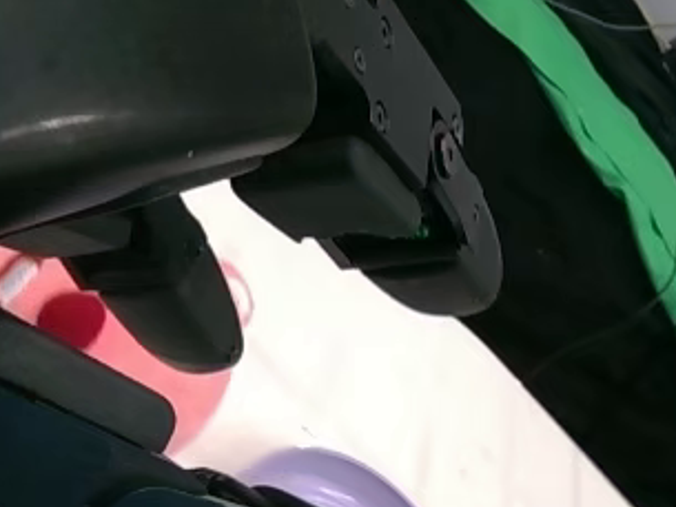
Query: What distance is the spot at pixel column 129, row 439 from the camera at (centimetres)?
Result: 10.0
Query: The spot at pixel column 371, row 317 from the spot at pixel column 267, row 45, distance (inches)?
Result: 20.3
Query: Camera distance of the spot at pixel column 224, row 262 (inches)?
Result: 19.4
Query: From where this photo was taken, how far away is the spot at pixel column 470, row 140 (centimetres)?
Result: 93.8
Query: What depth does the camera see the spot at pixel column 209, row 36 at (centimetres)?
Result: 8.4
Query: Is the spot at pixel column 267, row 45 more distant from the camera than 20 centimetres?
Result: no
